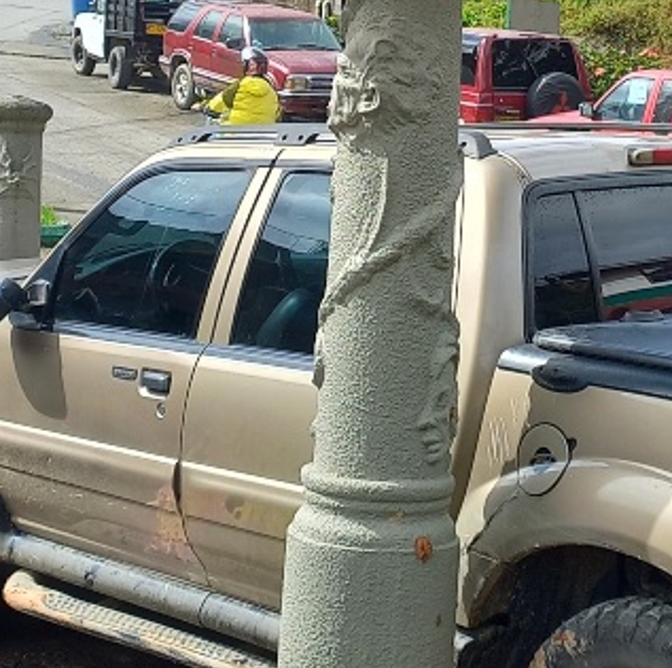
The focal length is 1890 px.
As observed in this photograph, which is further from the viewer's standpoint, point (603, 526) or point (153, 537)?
point (153, 537)

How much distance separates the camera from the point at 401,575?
455cm

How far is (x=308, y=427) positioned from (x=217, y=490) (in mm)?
427

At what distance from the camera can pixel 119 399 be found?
597 cm

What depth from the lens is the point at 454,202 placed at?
183 inches

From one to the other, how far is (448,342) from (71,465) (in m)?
1.91

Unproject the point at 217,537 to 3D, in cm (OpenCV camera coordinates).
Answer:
(-35, 61, 564)

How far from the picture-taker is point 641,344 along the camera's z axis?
15.8 feet

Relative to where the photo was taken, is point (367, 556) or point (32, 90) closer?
point (367, 556)

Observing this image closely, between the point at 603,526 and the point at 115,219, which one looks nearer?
the point at 603,526

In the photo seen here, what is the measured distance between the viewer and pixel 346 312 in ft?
15.3

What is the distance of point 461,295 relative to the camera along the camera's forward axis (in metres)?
5.05

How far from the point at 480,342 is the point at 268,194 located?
1.08m

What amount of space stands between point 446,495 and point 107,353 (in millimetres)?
1753

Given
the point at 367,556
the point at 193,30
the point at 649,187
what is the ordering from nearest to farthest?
the point at 367,556, the point at 649,187, the point at 193,30

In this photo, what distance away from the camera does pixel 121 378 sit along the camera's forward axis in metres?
5.95

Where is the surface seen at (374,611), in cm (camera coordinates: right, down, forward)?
(9, 67, 456)

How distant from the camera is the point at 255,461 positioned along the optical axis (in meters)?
5.48

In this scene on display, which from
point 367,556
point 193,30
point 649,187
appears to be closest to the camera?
point 367,556

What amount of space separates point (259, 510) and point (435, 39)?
156 cm

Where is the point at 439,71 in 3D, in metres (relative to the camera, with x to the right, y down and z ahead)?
(0.25, -0.64, 4.64)

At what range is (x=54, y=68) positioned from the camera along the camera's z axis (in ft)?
117

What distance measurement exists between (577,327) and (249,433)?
1041 mm
